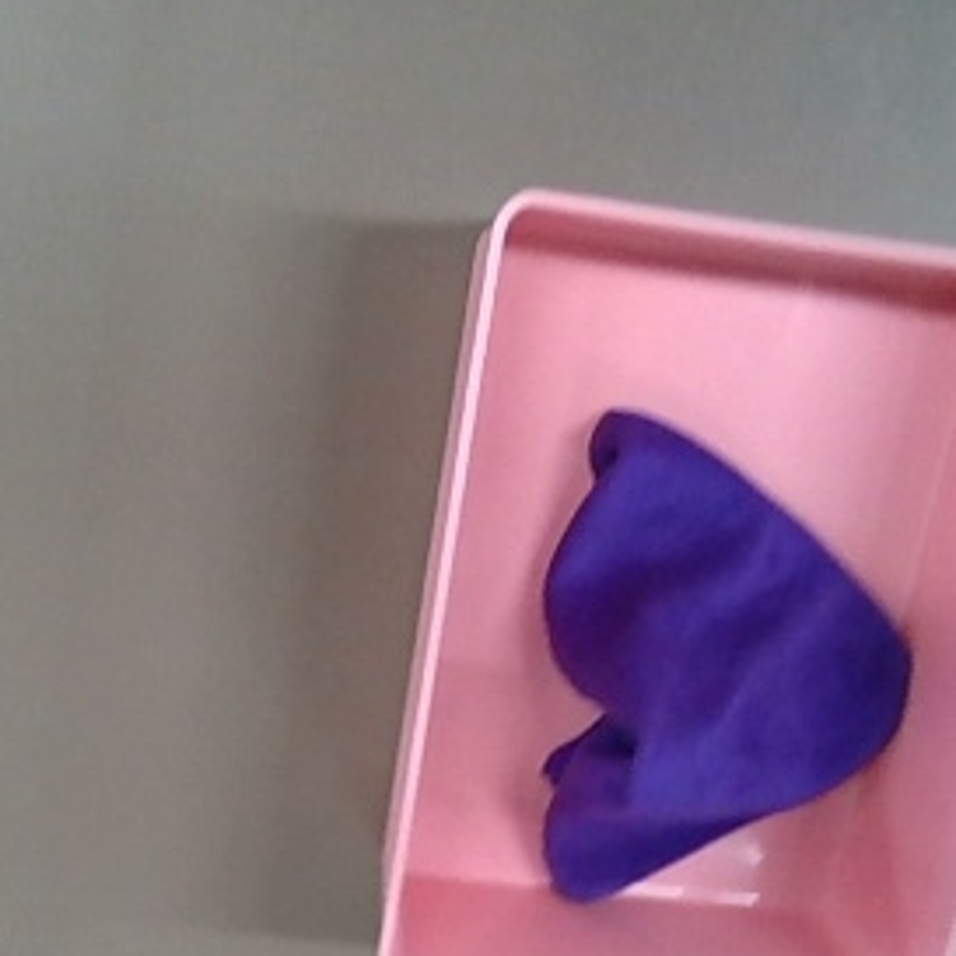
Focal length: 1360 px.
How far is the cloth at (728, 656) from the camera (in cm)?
60.9
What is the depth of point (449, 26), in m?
0.537
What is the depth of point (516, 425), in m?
0.587
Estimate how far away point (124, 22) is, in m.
0.533
